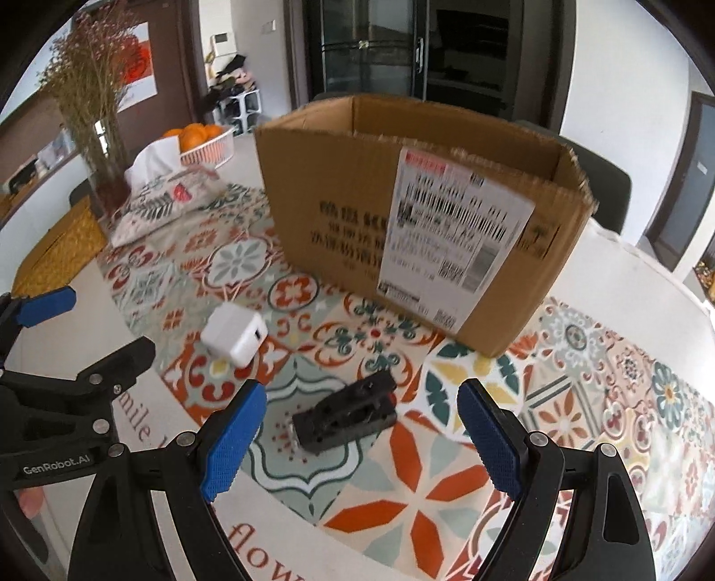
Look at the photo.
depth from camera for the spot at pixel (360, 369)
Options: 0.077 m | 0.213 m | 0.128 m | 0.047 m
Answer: 0.213 m
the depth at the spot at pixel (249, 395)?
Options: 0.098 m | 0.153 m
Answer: 0.098 m
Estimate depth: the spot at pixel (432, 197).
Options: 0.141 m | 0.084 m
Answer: 0.141 m
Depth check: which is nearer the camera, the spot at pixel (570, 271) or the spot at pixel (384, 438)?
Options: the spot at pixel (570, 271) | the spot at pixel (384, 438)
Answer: the spot at pixel (384, 438)
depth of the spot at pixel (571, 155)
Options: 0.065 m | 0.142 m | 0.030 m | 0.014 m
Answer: 0.142 m
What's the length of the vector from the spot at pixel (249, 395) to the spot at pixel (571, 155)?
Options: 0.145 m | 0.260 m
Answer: 0.260 m
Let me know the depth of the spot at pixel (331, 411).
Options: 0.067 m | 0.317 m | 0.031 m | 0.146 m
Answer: 0.146 m
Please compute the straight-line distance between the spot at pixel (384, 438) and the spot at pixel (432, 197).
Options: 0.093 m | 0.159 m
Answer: 0.159 m
